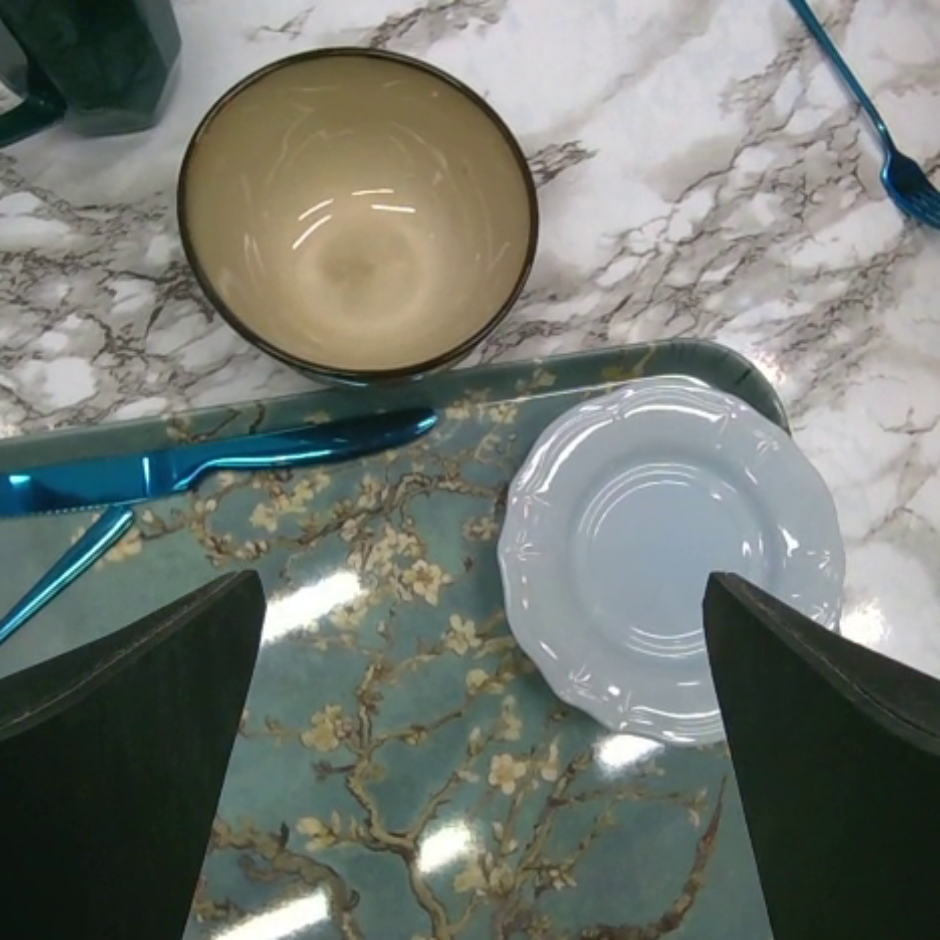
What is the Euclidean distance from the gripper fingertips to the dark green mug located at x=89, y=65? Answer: Approximately 27.2 centimetres.
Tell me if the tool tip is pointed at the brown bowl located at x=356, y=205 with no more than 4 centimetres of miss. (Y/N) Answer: N
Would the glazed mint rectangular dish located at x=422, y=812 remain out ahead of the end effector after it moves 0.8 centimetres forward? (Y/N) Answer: Y
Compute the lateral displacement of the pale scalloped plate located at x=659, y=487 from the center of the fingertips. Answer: Roughly 6.8 centimetres right for the pale scalloped plate located at x=659, y=487.
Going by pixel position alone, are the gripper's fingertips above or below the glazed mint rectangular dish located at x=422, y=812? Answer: In the photo, the gripper's fingertips are above the glazed mint rectangular dish located at x=422, y=812.
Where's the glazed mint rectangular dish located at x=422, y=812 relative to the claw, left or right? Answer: Looks like left.
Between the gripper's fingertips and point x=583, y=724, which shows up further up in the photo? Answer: In the photo, the gripper's fingertips appear further up.
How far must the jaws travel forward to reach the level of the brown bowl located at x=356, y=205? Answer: 22.5 centimetres along the approach axis.
